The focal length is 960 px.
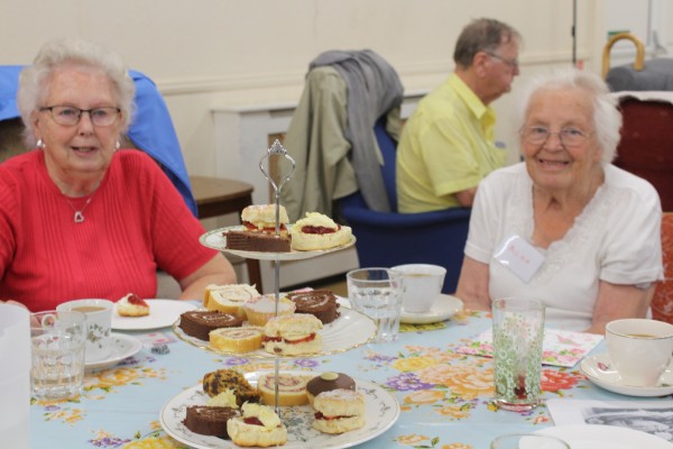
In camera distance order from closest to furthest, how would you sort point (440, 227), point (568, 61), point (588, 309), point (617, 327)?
point (617, 327) → point (588, 309) → point (440, 227) → point (568, 61)

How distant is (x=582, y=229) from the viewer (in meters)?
2.35

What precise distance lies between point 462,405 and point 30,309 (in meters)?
1.25

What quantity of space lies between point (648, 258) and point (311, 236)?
3.84 ft

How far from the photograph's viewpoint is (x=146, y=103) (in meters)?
3.13

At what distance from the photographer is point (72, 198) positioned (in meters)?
2.37

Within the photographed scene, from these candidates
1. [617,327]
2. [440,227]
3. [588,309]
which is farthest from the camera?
[440,227]

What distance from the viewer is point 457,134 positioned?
392cm

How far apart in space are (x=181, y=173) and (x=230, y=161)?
1.59 meters

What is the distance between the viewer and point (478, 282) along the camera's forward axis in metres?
2.46

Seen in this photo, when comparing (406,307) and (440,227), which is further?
(440,227)

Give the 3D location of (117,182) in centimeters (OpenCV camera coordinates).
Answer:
(-56, -11, 245)

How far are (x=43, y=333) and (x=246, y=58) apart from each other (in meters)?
3.44

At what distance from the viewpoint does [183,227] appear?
2502mm

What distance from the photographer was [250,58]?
4.89 metres

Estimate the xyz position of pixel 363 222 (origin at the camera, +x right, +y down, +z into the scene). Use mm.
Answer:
(110, -7, 3814)

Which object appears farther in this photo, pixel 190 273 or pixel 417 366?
pixel 190 273

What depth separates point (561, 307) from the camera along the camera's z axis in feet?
7.66

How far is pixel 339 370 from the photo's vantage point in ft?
5.48

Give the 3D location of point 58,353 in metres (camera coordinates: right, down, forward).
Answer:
(-0.45, 0.21, 1.56)

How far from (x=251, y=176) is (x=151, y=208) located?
2.26m

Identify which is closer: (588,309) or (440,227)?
(588,309)

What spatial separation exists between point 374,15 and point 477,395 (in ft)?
13.8
